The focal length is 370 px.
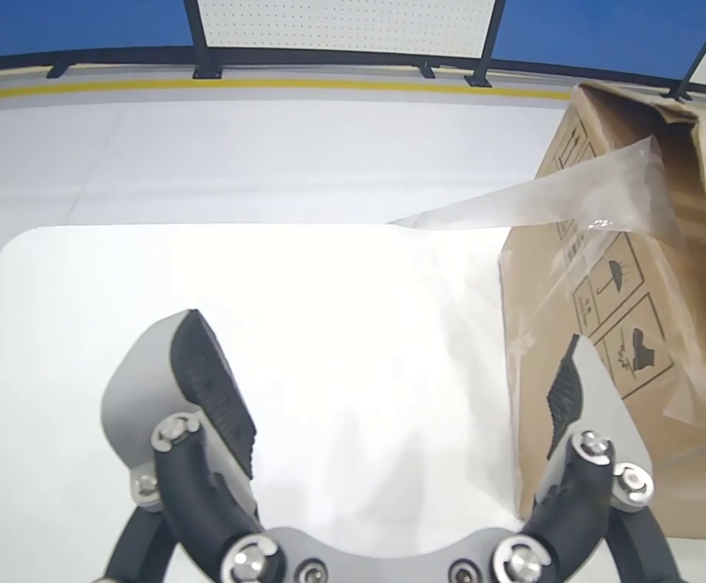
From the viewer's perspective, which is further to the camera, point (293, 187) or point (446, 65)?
point (446, 65)

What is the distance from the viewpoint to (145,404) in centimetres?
8.7

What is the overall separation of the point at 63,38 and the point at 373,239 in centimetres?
232.4

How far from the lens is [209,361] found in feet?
0.349

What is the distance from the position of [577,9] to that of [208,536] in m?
2.731

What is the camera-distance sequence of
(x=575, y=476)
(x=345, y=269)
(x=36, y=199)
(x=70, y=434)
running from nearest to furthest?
(x=575, y=476), (x=70, y=434), (x=345, y=269), (x=36, y=199)

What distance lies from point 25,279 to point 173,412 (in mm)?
333

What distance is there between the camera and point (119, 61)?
1.944 metres

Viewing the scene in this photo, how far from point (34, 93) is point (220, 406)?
2453mm

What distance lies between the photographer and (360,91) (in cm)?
197.1

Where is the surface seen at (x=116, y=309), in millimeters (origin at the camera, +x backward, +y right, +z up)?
(-305, -190, -14)

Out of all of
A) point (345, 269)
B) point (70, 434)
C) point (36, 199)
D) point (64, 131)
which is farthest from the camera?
point (64, 131)

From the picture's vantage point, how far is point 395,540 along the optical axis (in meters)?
0.204

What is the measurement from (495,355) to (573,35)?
100.76 inches

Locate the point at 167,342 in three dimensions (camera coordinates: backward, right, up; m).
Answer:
(-0.097, -0.047, -0.013)

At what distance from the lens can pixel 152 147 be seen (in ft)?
5.167

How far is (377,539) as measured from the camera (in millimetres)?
205

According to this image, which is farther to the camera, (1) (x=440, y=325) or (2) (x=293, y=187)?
(2) (x=293, y=187)

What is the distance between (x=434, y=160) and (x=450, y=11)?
935mm

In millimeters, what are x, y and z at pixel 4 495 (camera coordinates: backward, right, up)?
(-218, -213, -123)

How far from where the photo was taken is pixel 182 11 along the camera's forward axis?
5.922 feet

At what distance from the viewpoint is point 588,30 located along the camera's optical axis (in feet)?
6.494
